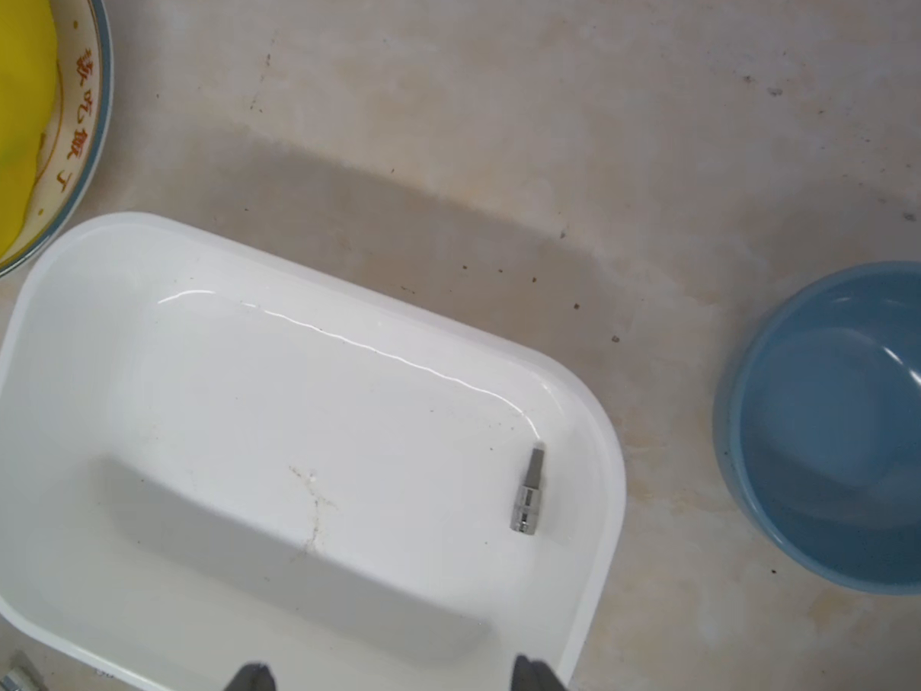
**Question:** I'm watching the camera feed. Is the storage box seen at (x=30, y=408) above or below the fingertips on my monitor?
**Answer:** above

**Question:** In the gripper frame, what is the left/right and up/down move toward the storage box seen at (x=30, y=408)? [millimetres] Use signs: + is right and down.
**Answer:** (-155, 21)

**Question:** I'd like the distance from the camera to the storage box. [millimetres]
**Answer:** 216

